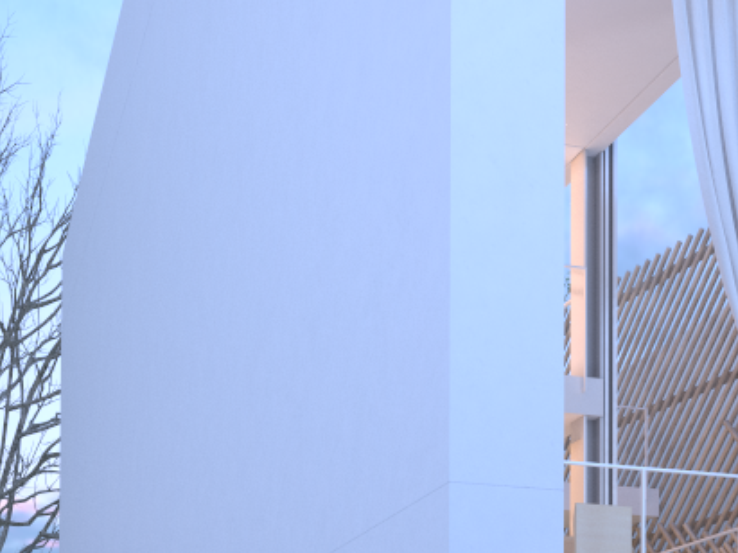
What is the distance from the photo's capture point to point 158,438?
538 centimetres

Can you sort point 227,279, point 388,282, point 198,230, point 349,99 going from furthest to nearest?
point 198,230, point 227,279, point 349,99, point 388,282

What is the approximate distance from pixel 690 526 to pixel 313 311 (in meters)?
5.68

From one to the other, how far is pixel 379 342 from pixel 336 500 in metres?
0.37

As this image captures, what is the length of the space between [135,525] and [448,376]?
3.78 meters

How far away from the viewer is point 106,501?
6933 millimetres

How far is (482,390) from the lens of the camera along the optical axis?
2344 millimetres

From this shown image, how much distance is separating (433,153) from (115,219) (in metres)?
4.73

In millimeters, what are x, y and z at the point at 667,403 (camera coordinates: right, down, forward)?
(1771, 728, 8970)

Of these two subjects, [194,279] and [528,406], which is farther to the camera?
[194,279]

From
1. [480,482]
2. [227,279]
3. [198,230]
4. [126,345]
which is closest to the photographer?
[480,482]

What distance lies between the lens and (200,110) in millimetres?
4909

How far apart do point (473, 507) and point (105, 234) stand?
5.47 meters

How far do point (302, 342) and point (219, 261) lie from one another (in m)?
1.12

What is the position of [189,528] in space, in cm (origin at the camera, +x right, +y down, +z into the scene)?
(-56, 76, 462)

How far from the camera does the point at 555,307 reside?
7.95 ft

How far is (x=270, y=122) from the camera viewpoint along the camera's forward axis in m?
3.84

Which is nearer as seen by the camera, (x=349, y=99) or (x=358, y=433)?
(x=358, y=433)

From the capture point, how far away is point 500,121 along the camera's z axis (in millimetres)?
2493

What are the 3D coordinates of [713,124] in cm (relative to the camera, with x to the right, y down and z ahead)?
(110, -45, 505)

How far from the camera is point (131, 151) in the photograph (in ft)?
21.7

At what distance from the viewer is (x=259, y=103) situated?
157 inches

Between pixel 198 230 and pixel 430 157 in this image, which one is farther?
pixel 198 230
